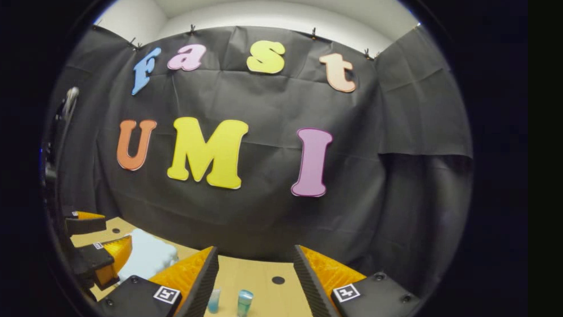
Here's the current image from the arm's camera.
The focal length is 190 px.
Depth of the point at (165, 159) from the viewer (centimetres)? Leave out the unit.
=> 69.6
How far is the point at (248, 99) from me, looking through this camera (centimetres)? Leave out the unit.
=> 76.0
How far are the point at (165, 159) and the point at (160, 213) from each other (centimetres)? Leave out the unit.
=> 30.3
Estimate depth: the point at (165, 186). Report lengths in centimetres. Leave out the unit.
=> 67.8
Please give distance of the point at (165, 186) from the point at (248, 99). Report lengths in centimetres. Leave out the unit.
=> 59.2
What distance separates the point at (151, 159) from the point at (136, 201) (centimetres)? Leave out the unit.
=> 28.5
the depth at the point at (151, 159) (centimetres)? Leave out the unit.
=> 70.0
